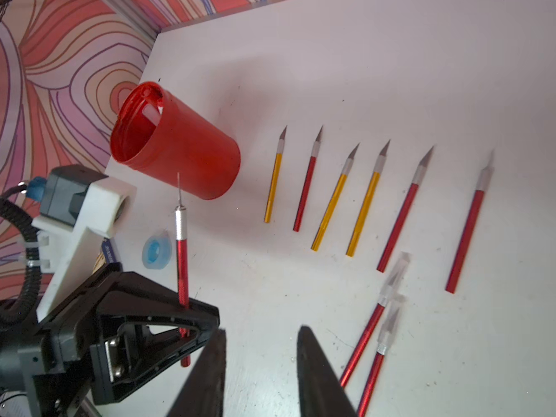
how far to the translucent cap at (398, 272) from the fingertips
[cm] Round it. Tell me briefly. -> Estimated at 23 cm.
how far do I still have to push forward to be even with the red cup
[cm] Round it. Tell me briefly. -> About 25 cm, forward only.
Left or right: where is the red cup relative to the jaws? Tell me briefly. -> Pretty sure it's left.
